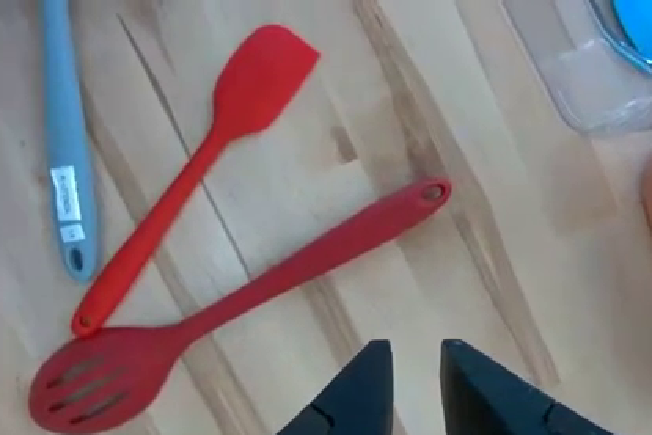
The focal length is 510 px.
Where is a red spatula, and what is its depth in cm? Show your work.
Position in the image: (271, 65)
Edge pixels: (73, 329), (293, 35)
Apparent size = √((293 − 73)² + (329 − 35)²) = 367 px
Physical size ≈ 20.6 cm
Distance = focal length × physical size ÷ apparent size = 510 × 20.6 ÷ 367 = 28.6 cm
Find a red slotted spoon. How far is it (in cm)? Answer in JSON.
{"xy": [99, 379], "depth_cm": 28.9}
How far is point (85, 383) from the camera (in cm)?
28.9
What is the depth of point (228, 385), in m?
0.300
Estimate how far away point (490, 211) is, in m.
0.305
